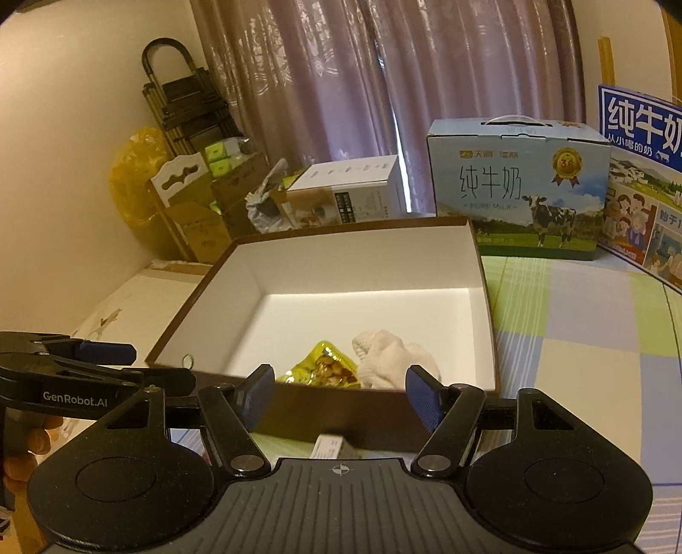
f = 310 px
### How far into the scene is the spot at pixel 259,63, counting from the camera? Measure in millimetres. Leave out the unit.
1335

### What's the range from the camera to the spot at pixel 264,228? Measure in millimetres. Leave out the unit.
1158

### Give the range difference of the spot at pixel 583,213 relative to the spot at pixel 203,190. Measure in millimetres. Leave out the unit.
-942

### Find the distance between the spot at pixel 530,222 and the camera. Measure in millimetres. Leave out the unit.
413

